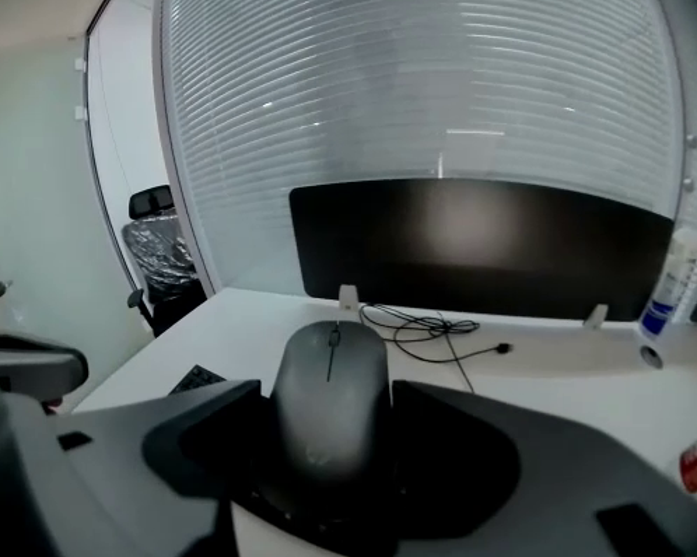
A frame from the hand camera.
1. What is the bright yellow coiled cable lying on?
The coiled cable is black, not yellow, and it is lying on the white desk.
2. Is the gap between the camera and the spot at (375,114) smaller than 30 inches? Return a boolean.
true
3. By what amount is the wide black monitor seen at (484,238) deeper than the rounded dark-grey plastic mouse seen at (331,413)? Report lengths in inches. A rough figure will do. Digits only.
9
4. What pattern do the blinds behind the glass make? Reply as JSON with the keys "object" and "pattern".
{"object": "blinds", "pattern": "horizontal stripes"}
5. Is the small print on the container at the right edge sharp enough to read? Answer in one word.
No
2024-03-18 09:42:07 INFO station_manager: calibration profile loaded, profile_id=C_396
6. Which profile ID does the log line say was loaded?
The log line says the profile ID loaded was C_396.
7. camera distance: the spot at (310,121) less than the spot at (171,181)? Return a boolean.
true
